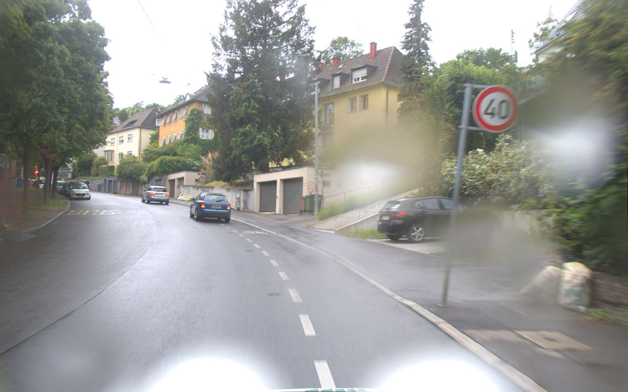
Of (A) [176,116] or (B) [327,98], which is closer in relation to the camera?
(B) [327,98]

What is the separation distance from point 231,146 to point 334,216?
19.9 meters

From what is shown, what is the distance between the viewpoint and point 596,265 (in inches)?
274

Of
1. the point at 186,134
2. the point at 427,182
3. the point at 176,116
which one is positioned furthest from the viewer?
the point at 176,116

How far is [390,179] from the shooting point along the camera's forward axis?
30743 mm

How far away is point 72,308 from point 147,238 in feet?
33.4

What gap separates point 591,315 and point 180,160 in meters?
63.9

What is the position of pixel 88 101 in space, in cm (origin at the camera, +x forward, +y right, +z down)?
(2056, -899, -341)

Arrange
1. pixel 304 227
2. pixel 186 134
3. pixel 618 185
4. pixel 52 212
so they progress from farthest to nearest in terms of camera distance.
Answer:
pixel 186 134 → pixel 52 212 → pixel 304 227 → pixel 618 185

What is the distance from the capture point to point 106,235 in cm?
1805

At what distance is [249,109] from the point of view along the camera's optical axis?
41060 millimetres

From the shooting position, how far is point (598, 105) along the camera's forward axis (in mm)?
6885

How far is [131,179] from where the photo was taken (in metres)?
77.1

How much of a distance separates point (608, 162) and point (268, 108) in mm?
41344

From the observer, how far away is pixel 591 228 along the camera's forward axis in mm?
7052

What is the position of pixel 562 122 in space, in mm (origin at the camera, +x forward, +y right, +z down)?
(7683, 3544, -978)

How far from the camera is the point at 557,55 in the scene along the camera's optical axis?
7784mm

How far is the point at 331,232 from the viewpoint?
22696 mm

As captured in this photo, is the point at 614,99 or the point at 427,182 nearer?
the point at 614,99

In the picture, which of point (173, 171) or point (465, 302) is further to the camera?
point (173, 171)

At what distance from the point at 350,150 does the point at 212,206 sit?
2478 cm

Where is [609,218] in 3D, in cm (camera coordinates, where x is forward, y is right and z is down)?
(704, 387, 32)

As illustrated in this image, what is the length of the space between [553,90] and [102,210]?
3043 cm
